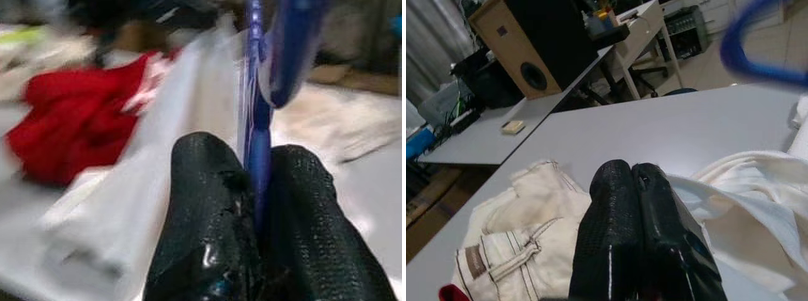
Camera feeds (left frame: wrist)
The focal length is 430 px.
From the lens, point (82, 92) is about 54.7 centimetres away.
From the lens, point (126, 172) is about 36.4 centimetres away.
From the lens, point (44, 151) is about 46.9 centimetres away.
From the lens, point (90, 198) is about 34.6 centimetres away.
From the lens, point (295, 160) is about 8.2 centimetres away.
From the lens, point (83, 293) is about 32.7 centimetres away.
